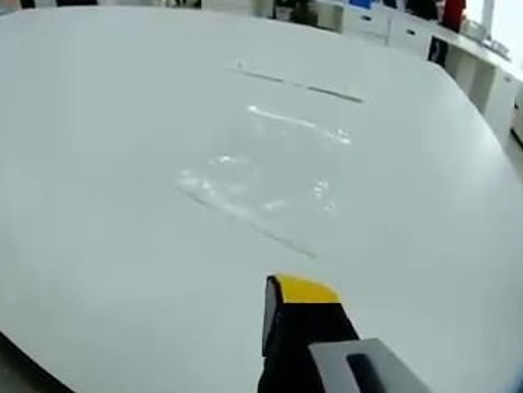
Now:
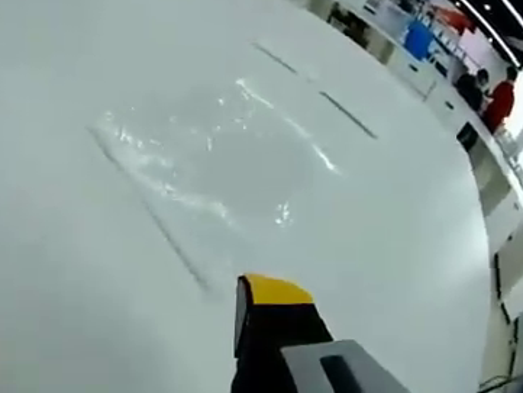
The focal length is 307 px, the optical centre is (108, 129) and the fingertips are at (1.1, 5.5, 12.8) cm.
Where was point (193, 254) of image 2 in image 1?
[299, 242]
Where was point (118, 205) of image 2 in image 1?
[227, 230]
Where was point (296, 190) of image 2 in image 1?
[329, 168]
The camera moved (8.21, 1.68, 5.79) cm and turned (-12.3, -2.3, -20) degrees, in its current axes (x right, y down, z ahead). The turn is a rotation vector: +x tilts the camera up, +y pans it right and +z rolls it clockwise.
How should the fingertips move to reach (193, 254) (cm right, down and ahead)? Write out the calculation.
In image 1: (299, 242)
Lens distortion: too large to triangulate
Estimated depth ≈ 19.0 cm
Right of the camera ≈ 5.7 cm
Down from the camera ≈ 8.4 cm
Offset = (right, down, depth) - fingertips = (5.7, 8.4, 19.0) - (1.1, 5.5, 12.8) = (4.6, 2.9, 6.2) cm
Would the fingertips close on that exact spot? no
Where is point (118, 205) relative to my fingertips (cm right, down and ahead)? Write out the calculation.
In image 1: (227, 230)
Lens distortion: too large to triangulate
Estimated depth ≈ 21.1 cm
Right of the camera = (x - centre x) × depth / focal length = (118 - 108) × 21.1 / 307 = 0.7 cm
Down from the camera = (y - centre y) × depth / focal length = (205 - 129) × 21.1 / 307 = 5.2 cm
Offset = (right, down, depth) - fingertips = (0.7, 5.2, 21.1) - (1.1, 5.5, 12.8) = (-0.4, -0.3, 8.3) cm
Would the fingertips close on that exact spot? no
